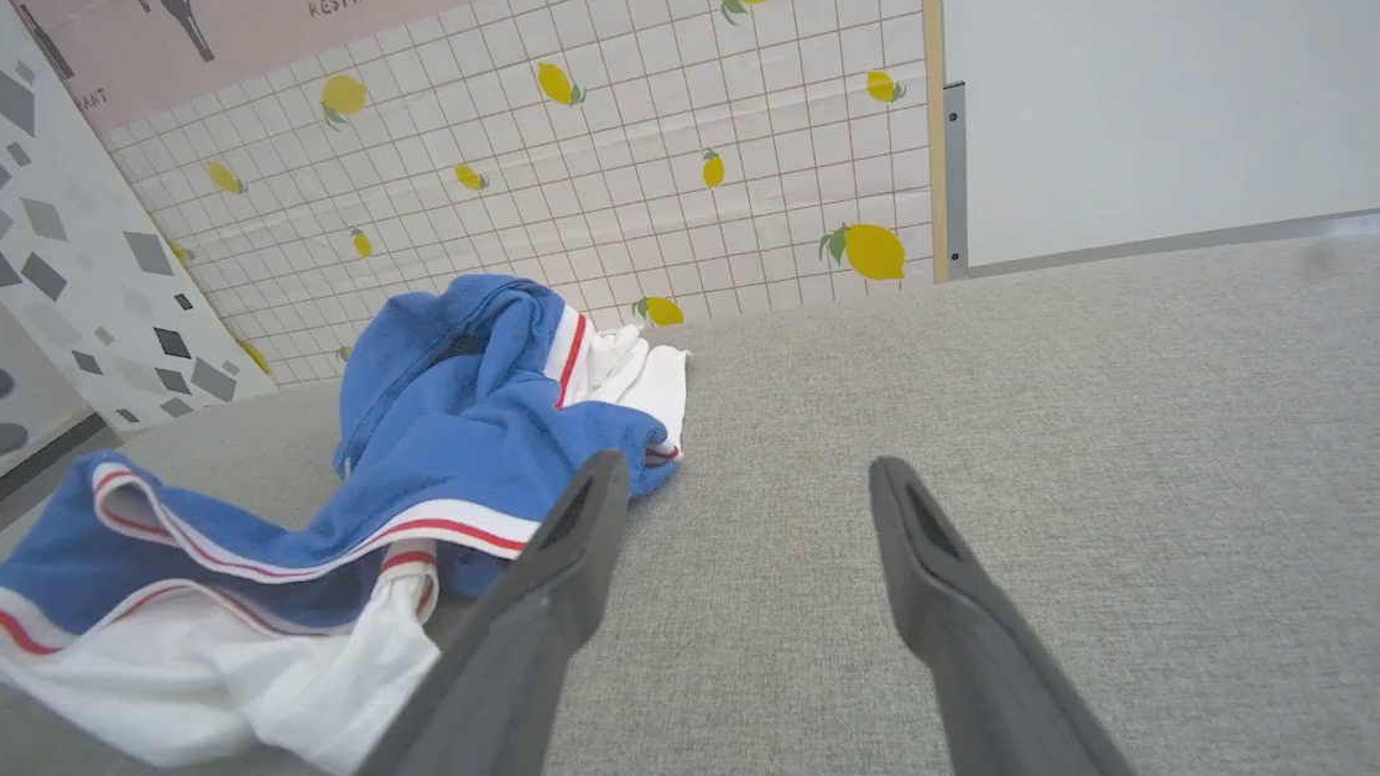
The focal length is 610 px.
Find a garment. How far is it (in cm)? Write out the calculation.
Pixel: (452, 442)
Edge pixels: (91, 733), (559, 296)
Apparent size = sqrt((559 - 91)**2 + (733 - 296)**2) = 640 px
Real size ~ 24.8 cm
Depth = focal length * real size / apparent size = 610 * 24.8 / 640 = 23.6 cm
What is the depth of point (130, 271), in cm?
107.6
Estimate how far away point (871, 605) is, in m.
0.200
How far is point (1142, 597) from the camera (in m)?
0.181
